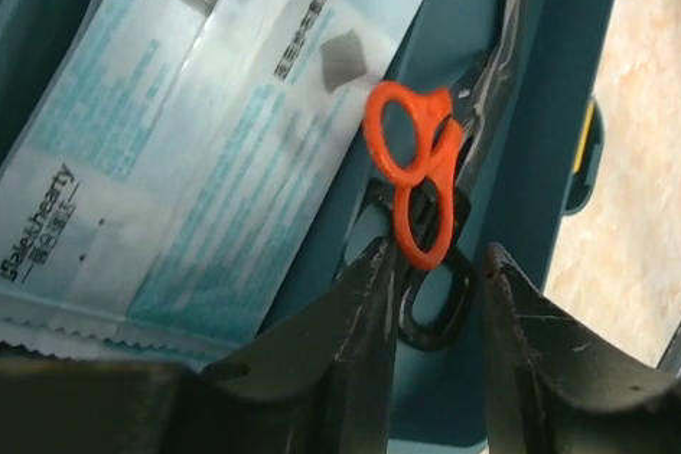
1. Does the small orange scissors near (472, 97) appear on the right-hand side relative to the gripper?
yes
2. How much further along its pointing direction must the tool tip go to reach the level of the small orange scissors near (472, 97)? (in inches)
2.3
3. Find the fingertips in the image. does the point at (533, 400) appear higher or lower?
lower
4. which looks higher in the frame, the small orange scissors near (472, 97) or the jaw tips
the small orange scissors near (472, 97)
